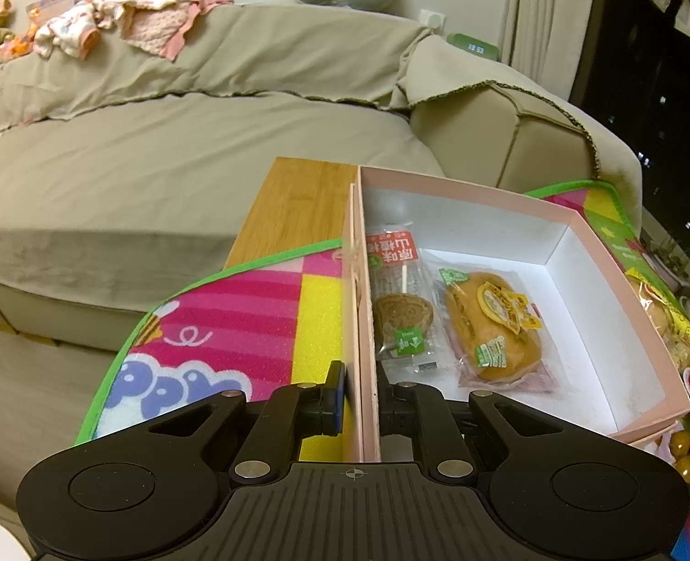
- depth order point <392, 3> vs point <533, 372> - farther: point <392, 3>
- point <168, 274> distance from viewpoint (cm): 45
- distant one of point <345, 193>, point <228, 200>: point <228, 200>
